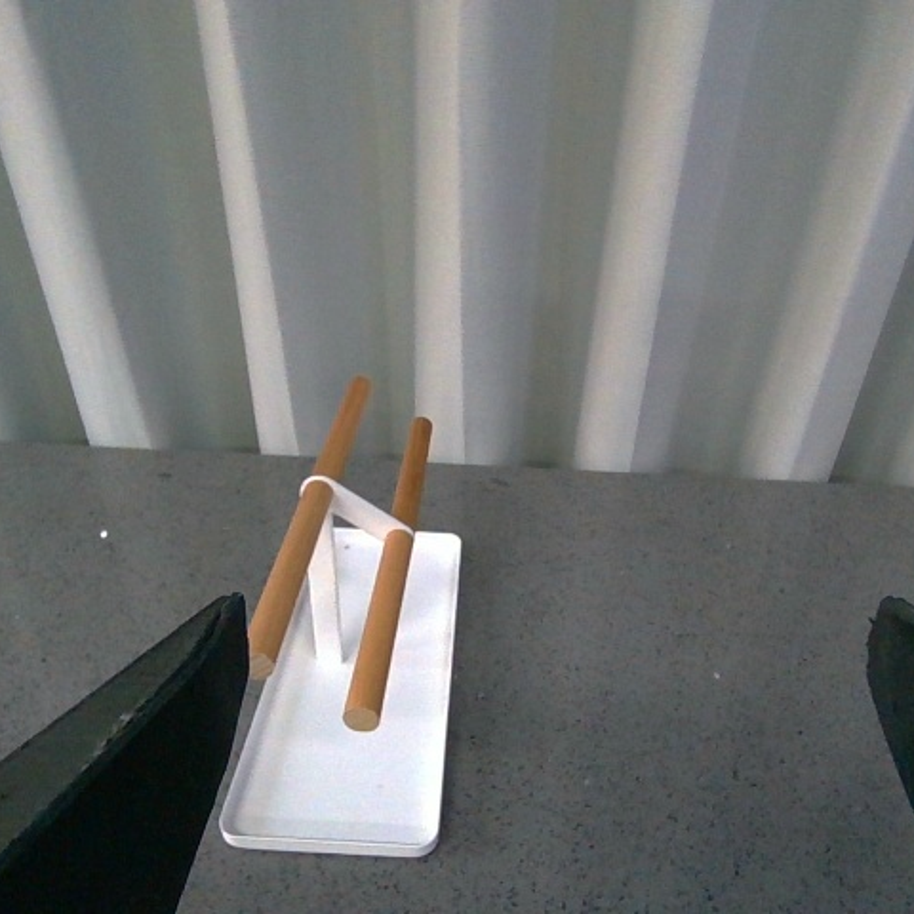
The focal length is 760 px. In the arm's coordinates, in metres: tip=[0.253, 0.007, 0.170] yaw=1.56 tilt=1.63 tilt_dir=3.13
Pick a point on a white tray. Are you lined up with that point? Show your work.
White tray: pixel (351, 764)
Going straight down, the gripper lands: below the image
Offset right in the image ≈ -0.072 m
Offset up in the image ≈ 0.215 m
Image right, in the arm's axes = (cos(yaw), sin(yaw)) = (cos(1.56), sin(1.56)) = (0.011, 1.000)
Image up, in the arm's axes = (-sin(yaw), cos(yaw)) = (-1.000, 0.011)
Move = offset right × image right + offset up × image up = -0.072 × (0.011, 1.000) + 0.215 × (-1.000, 0.011) = (-0.216, -0.070) m
Goal = tip + move = (0.253, 0.007) + (-0.216, -0.070) = (0.037, -0.063) m
Distance to move = √((-0.216)² + (-0.070)²) = 0.227 m
Lined up (within 0.02 m)? 0.227 ≥ 0.02, so no
